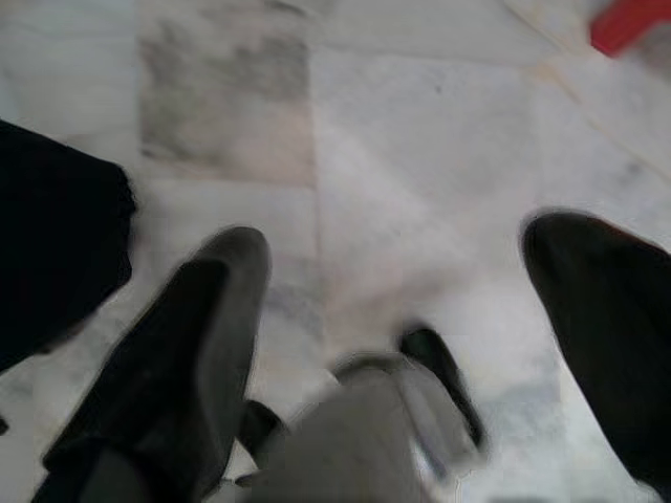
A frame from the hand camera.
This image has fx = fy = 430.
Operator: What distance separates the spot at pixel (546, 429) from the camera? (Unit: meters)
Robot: About 0.571 m
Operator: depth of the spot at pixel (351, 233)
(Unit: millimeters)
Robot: About 615 mm
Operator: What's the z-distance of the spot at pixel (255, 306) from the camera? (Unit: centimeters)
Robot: About 8.5 cm
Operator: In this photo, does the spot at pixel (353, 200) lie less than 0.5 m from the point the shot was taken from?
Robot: No
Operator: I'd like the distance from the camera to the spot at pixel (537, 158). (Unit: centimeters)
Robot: About 57.8 cm
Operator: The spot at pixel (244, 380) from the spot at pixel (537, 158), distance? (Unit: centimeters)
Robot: About 59.6 cm
